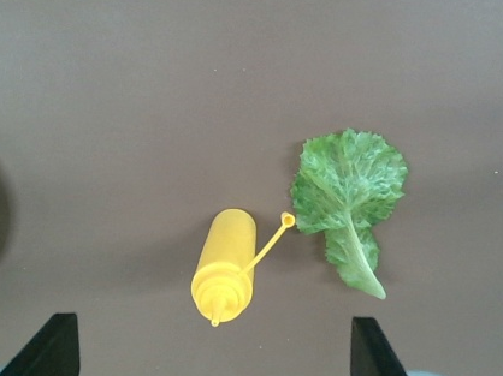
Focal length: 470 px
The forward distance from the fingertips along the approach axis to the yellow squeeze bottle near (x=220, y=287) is 175 mm.
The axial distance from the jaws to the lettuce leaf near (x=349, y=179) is 298 mm.
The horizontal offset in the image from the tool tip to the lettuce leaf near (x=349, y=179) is 112 mm to the right.
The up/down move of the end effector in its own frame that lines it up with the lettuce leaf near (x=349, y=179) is 4 mm up.
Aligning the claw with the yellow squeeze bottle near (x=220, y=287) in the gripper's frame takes 9 mm to the left and 57 mm down.
